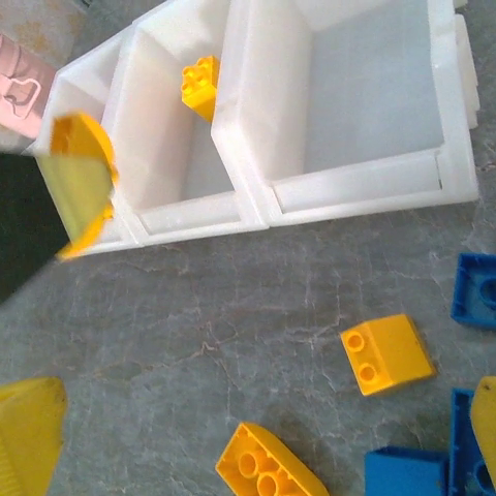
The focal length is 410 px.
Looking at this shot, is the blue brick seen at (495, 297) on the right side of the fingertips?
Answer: yes
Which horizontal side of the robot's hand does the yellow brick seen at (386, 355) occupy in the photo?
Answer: right
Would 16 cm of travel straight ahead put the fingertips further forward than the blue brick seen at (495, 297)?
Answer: yes
